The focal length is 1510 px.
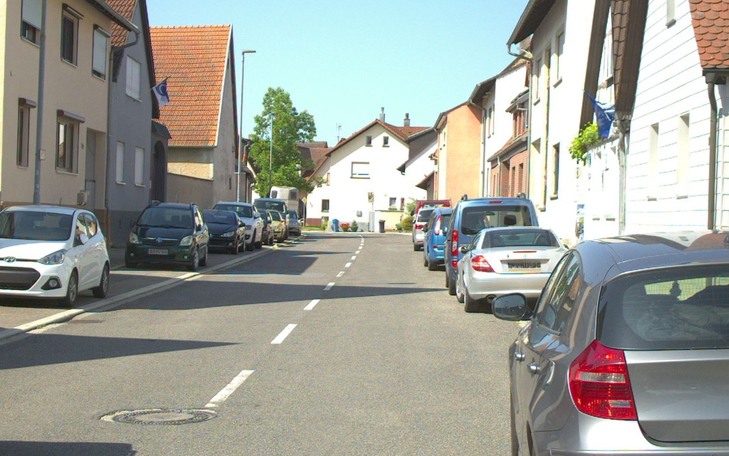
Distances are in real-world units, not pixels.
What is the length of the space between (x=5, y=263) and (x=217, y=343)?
605cm

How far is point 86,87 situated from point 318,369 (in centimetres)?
2751

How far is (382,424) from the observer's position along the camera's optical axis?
10969mm

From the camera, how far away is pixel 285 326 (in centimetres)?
1999

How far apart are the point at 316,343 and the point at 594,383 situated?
39.6 feet

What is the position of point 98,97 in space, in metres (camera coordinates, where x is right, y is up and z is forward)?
(-7.49, 3.64, 42.63)

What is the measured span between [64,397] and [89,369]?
231 cm

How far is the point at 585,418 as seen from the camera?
5.81 m

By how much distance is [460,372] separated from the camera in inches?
580

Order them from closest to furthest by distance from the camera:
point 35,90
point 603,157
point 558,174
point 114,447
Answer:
point 114,447, point 603,157, point 35,90, point 558,174

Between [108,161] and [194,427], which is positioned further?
[108,161]

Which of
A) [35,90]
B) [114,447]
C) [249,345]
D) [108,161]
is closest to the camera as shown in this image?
[114,447]

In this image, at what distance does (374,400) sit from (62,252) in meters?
11.3

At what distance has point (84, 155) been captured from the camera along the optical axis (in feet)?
137

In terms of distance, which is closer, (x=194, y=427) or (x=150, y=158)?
(x=194, y=427)

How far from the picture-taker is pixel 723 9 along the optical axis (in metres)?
19.8

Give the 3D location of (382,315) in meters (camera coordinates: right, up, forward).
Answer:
(0.26, -1.29, 22.48)

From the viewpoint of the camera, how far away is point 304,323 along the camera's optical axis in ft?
67.2

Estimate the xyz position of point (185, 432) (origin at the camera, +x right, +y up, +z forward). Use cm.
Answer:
(-124, -141, 1049)

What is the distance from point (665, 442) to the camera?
5.69 m

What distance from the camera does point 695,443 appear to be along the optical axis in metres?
5.65

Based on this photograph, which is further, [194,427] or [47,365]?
[47,365]

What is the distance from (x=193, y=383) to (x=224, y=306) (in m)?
10.6
